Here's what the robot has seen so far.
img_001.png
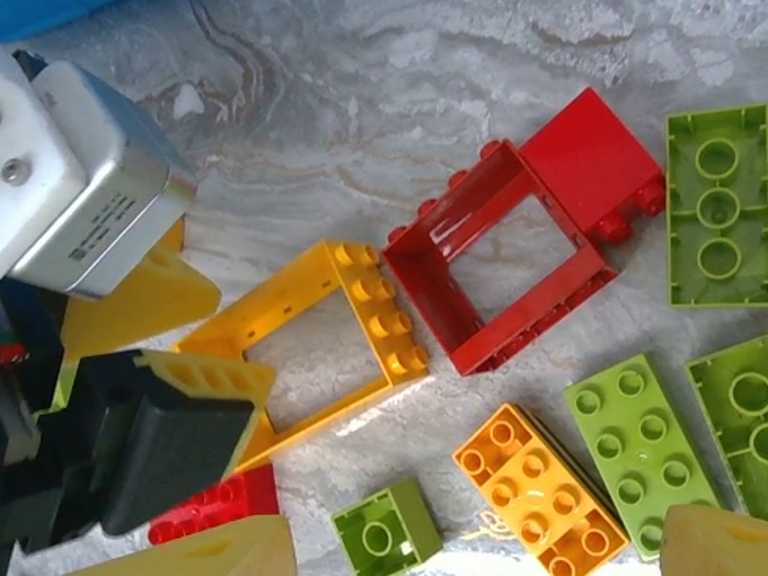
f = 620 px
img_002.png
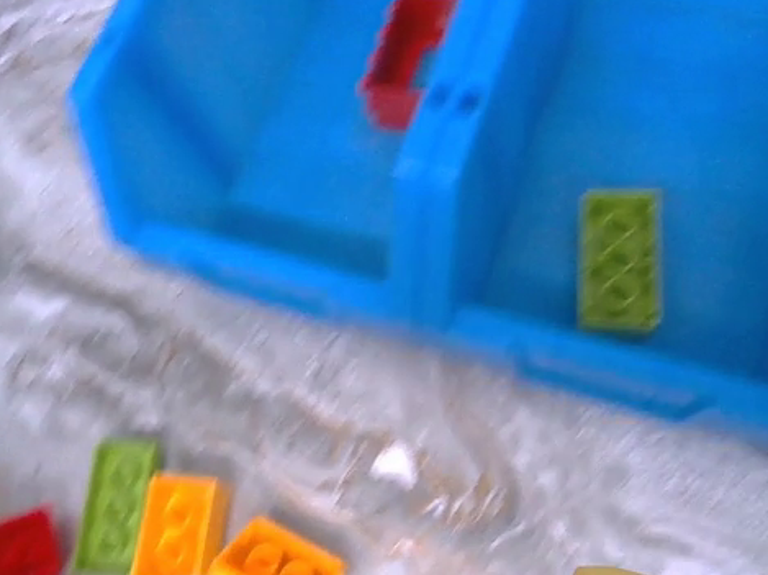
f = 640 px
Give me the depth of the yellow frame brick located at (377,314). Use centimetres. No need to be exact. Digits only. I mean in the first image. 24
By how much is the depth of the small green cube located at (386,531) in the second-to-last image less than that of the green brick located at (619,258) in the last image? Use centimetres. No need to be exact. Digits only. 4
